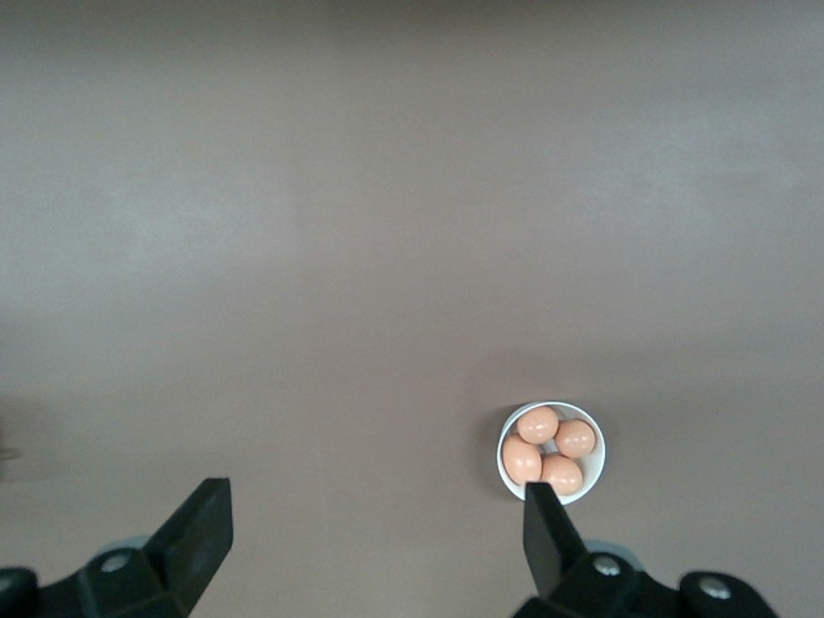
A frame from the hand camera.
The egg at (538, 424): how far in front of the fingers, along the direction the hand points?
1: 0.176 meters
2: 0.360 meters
2: 0.360 meters
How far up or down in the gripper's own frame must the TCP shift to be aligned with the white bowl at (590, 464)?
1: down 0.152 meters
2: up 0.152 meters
1: down 0.152 meters
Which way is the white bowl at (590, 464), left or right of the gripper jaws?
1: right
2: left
1: right
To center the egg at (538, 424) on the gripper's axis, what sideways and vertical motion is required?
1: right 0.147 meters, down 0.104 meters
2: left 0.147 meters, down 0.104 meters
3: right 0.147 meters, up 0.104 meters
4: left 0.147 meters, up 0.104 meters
1: right 0.147 meters, down 0.104 meters
